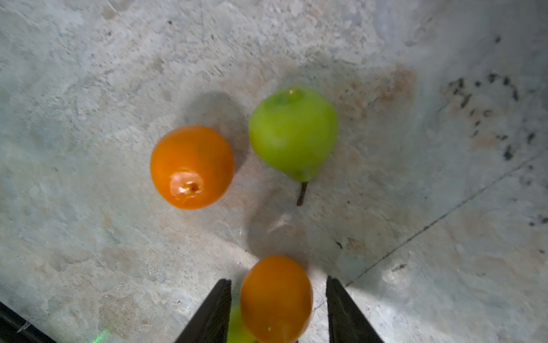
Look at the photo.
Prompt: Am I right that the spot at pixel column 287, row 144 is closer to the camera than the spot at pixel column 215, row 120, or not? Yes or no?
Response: Yes

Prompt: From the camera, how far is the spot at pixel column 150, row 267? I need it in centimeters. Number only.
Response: 14.0

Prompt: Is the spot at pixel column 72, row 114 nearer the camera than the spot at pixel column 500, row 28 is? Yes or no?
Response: No

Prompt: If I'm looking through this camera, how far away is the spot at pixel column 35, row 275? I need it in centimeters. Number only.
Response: 18.7

